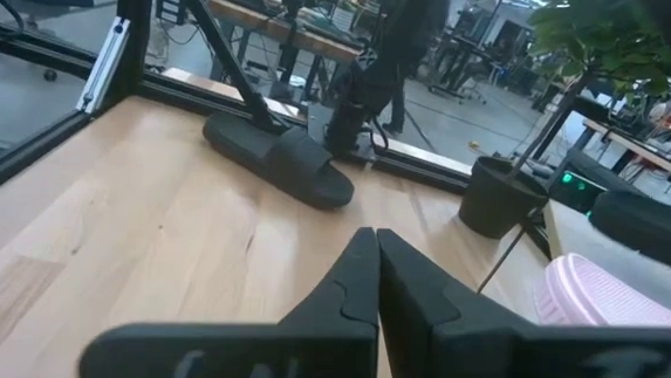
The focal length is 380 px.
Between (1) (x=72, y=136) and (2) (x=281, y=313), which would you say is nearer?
(2) (x=281, y=313)

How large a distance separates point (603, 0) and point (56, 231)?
1.972 feet

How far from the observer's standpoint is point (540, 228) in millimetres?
675

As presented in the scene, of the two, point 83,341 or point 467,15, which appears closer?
point 83,341

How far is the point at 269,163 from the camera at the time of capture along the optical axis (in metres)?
0.501

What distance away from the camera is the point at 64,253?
30.8cm

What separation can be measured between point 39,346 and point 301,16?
6.549ft

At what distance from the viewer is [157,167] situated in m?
0.453

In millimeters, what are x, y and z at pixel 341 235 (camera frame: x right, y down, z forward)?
(7, 58, 473)

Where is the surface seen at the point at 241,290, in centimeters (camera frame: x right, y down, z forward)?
(-8.5, 9.2, 34.3)

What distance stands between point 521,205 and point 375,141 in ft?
0.913

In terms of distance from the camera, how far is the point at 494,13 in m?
4.358

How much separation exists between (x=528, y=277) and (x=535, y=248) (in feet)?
0.373

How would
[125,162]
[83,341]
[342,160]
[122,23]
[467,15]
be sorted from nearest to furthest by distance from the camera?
[83,341] → [125,162] → [122,23] → [342,160] → [467,15]

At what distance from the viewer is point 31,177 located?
1.205ft

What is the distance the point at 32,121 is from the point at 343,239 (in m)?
2.085

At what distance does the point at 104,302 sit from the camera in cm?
28.5

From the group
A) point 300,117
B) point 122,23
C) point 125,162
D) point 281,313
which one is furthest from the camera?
point 300,117

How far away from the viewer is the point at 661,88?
0.458 m

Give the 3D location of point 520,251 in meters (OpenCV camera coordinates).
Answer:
(0.300, 0.100, 0.614)

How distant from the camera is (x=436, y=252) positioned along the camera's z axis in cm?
52.0

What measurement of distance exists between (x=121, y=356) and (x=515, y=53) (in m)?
5.296

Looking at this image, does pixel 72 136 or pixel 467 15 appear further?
pixel 467 15
